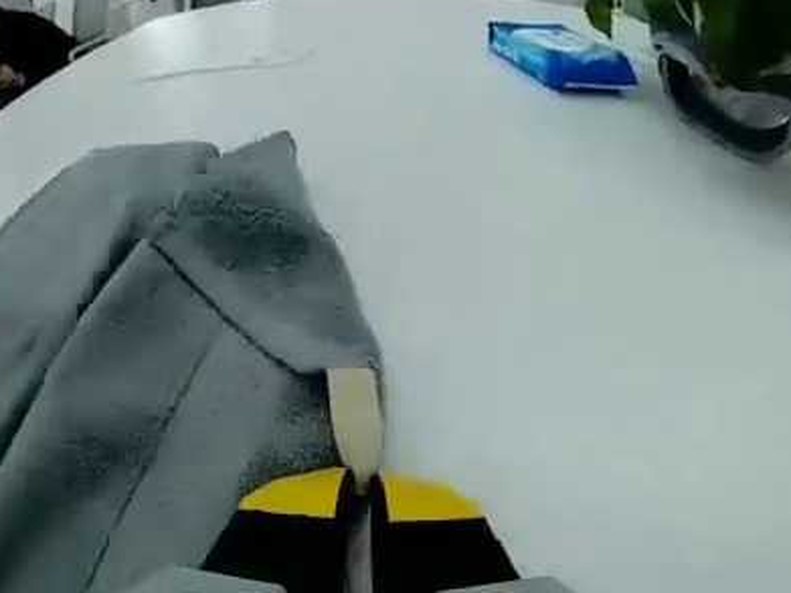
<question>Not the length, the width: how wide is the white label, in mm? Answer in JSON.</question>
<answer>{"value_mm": 14}</answer>
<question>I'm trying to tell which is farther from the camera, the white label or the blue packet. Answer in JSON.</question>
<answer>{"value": "blue packet"}</answer>
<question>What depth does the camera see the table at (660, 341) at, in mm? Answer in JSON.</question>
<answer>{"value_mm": 154}</answer>
